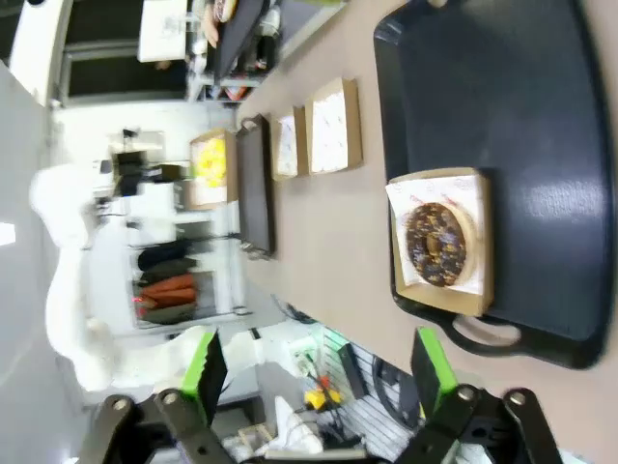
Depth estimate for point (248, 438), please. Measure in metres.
3.559 metres.
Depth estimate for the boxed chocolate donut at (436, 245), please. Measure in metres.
0.363 metres.
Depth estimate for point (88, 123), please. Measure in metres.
3.610 metres.
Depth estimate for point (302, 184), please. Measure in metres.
0.726 metres.
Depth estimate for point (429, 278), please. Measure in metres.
0.380 metres.
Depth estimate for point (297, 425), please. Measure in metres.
1.100 metres.
